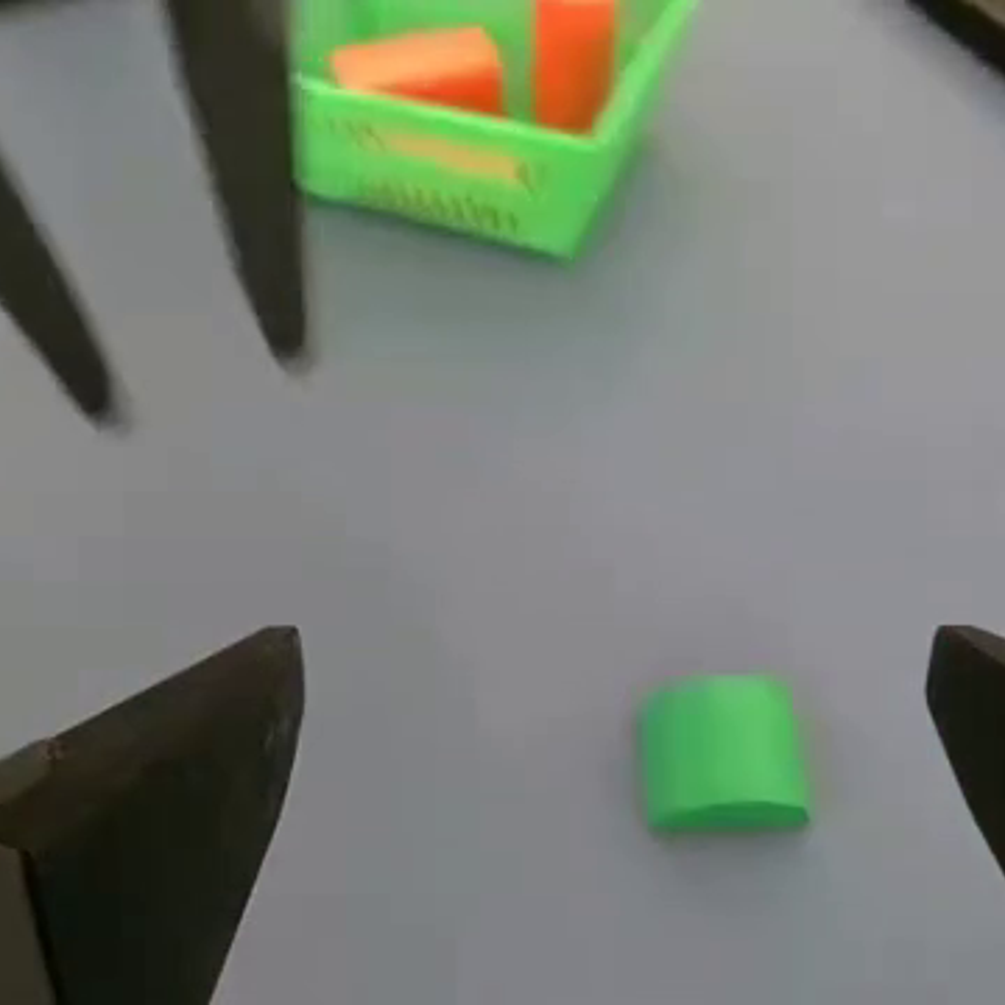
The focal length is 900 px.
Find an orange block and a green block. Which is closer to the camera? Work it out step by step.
Orange block: at (434, 68), depth ≈ 32.8 cm
Green block: at (721, 735), depth ≈ 20.4 cm
Comparison: 20.4 < 32.8
Answer: green block
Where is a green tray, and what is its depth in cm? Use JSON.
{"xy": [498, 180], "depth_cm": 29.0}
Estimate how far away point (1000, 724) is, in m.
0.092
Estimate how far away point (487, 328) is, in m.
0.295
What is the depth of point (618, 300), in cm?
30.2
